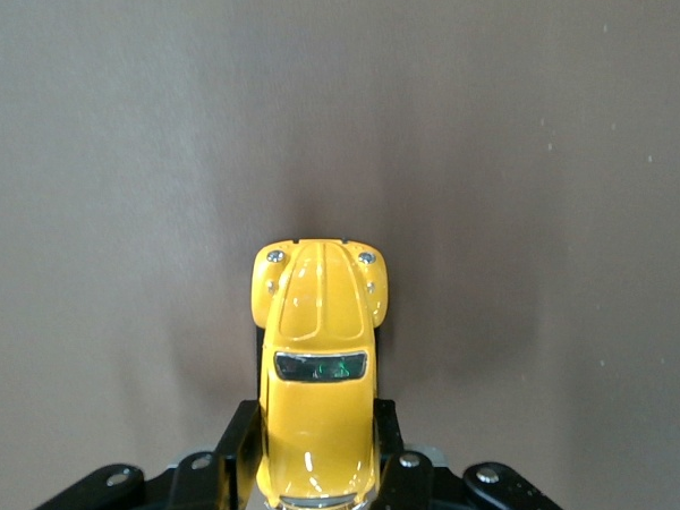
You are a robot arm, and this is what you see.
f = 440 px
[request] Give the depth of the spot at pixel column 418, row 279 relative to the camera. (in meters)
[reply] 0.167 m
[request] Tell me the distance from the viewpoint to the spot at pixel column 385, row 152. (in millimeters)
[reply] 158 mm
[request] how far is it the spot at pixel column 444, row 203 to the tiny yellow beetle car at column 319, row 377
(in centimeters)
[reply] 7.8 cm
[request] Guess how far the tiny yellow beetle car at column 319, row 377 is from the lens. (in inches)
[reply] 5.3 in
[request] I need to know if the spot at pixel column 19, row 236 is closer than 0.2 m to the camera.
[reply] yes
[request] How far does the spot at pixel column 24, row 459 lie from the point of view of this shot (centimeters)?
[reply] 16.2 cm
